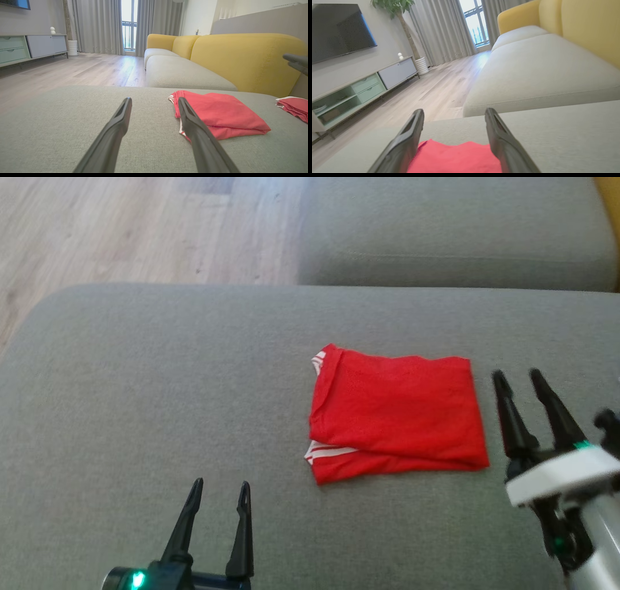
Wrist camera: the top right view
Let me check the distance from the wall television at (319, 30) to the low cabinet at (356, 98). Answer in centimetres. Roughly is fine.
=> 100 cm.
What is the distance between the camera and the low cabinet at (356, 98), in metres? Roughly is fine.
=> 1.86 m.
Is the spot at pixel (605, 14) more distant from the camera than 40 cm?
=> Yes.
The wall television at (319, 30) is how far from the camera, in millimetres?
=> 1815 mm.
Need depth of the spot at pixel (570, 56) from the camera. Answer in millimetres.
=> 682 mm.
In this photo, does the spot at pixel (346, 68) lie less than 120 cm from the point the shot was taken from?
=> No.
